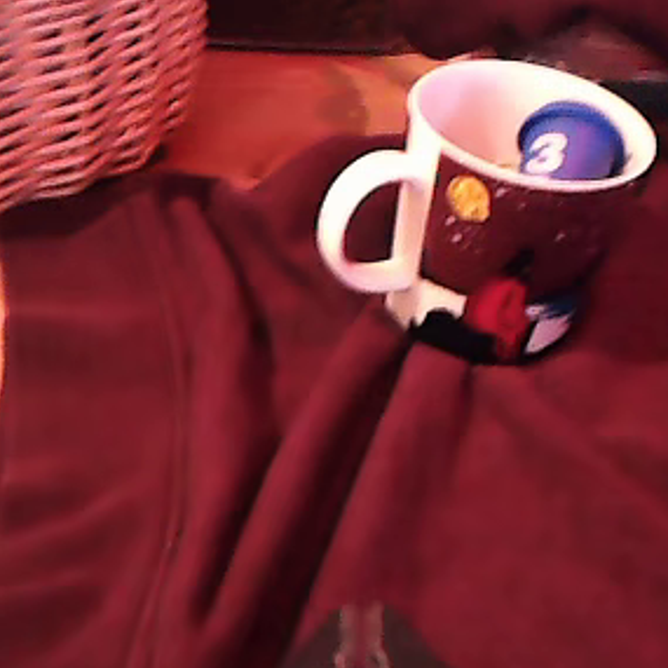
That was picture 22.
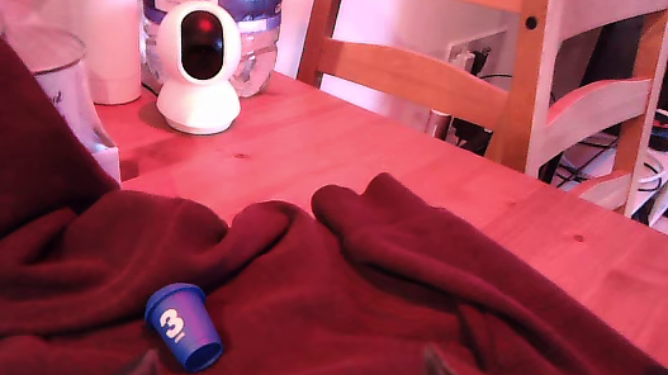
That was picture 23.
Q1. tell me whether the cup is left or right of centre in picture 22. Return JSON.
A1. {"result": "right"}

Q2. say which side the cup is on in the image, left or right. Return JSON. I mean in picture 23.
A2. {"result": "left"}

